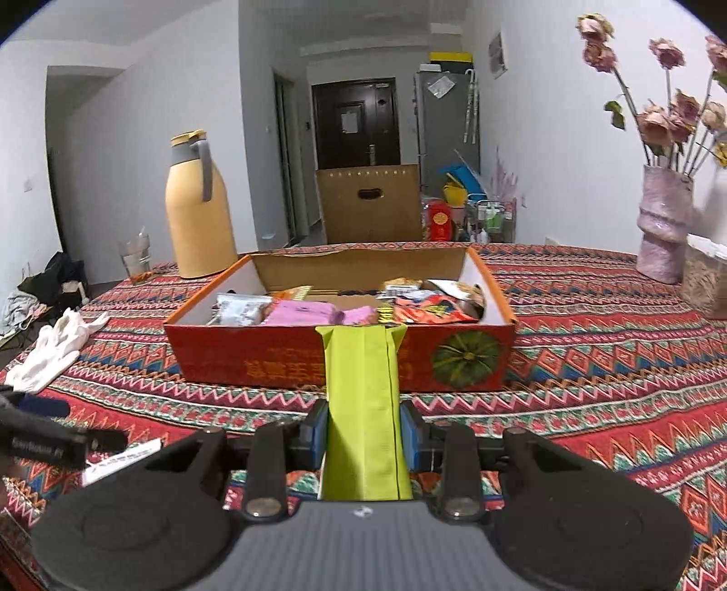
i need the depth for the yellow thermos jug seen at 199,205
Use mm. 582
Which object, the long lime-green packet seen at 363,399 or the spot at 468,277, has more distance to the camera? spot at 468,277
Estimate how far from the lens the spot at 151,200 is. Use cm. 263.1
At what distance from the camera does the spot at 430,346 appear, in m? 0.266
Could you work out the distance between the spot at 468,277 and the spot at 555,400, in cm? 21.4
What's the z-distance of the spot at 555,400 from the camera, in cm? 26.4
